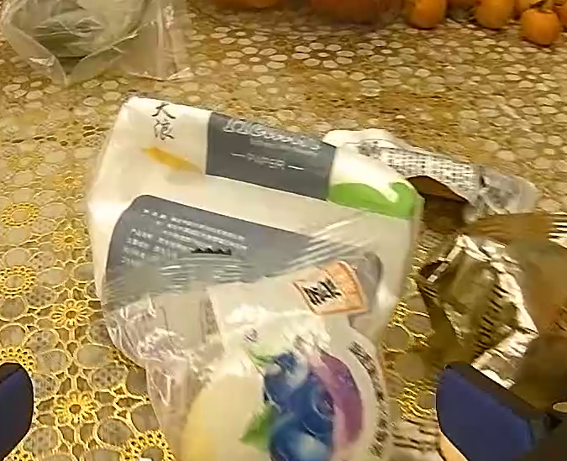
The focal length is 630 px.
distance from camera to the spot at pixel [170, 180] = 22cm.
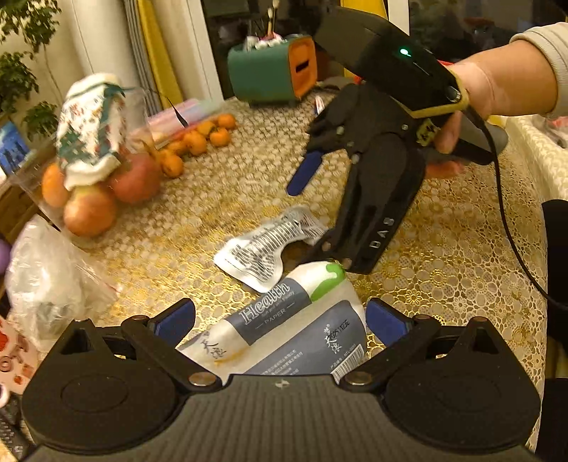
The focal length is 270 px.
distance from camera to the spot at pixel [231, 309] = 22cm.
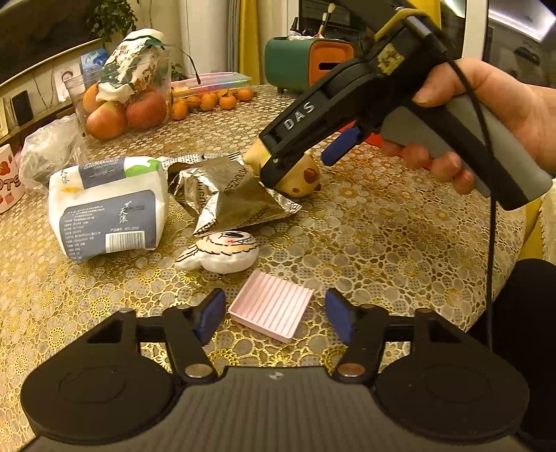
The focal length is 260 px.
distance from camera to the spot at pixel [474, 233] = 21cm.
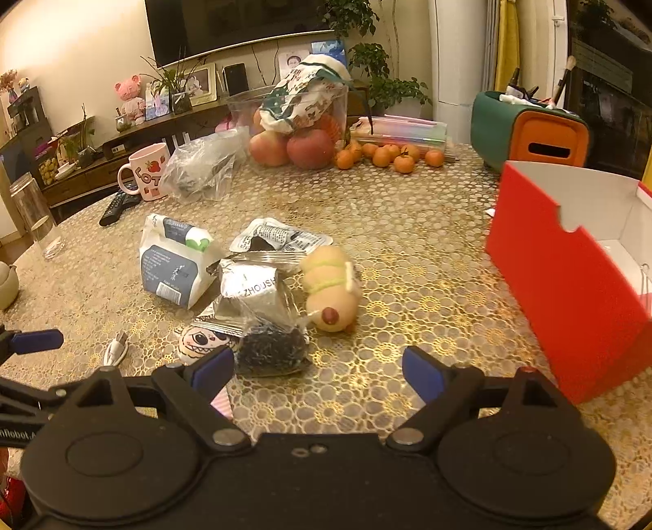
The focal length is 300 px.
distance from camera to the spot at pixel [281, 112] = 45cm.
